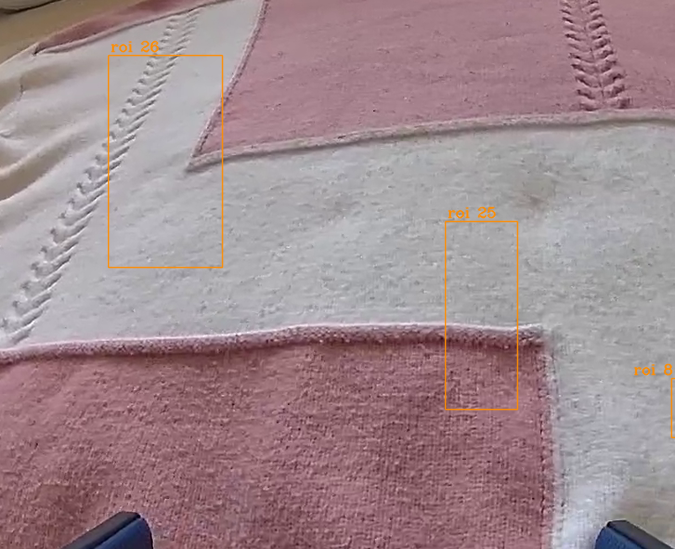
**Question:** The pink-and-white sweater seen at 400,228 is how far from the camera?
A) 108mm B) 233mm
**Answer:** B

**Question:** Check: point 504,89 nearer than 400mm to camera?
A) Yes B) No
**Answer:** A

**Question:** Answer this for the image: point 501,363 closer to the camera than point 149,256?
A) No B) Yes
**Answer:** B

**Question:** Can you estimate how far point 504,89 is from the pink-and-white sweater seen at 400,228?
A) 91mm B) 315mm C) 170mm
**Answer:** A

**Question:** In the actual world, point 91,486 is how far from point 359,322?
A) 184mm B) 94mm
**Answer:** B

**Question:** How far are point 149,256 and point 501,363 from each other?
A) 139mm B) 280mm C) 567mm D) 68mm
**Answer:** A

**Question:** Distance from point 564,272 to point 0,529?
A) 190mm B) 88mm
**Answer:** A

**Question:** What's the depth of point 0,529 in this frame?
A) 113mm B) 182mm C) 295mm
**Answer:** B

